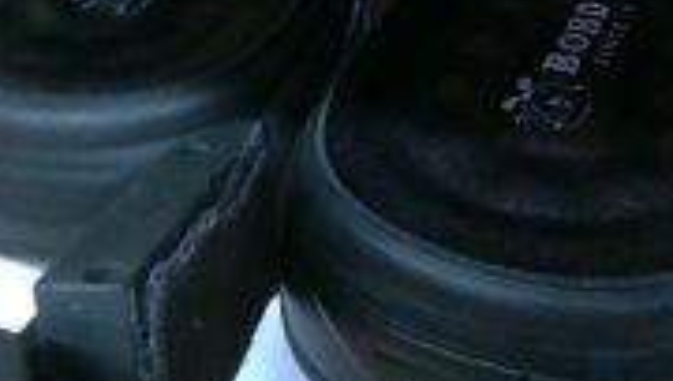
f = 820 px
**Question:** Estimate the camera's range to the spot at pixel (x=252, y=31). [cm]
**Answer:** 12.5

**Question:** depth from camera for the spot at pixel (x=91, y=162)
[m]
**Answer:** 0.125

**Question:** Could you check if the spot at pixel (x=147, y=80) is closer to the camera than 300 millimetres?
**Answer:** yes

